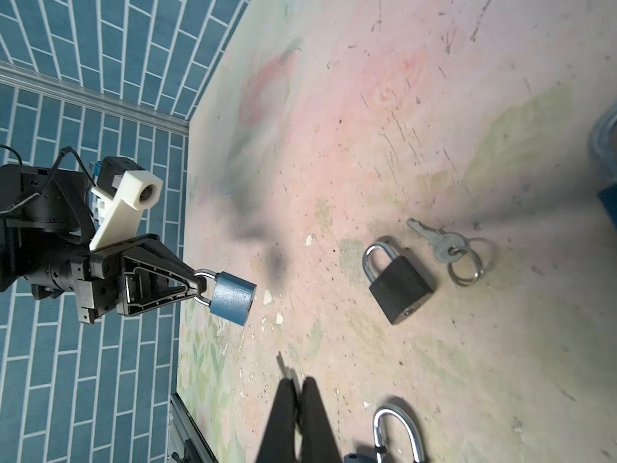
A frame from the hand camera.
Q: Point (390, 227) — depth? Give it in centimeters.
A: It's 18.9 centimeters away.
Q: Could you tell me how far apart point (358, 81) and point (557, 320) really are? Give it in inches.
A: ~7.9 inches
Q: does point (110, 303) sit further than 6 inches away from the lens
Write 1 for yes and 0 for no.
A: 1
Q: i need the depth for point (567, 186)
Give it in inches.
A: Its depth is about 4.8 inches.
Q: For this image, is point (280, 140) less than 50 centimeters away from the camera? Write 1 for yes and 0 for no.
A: 1
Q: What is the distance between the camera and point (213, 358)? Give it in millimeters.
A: Maybe 445 millimeters.
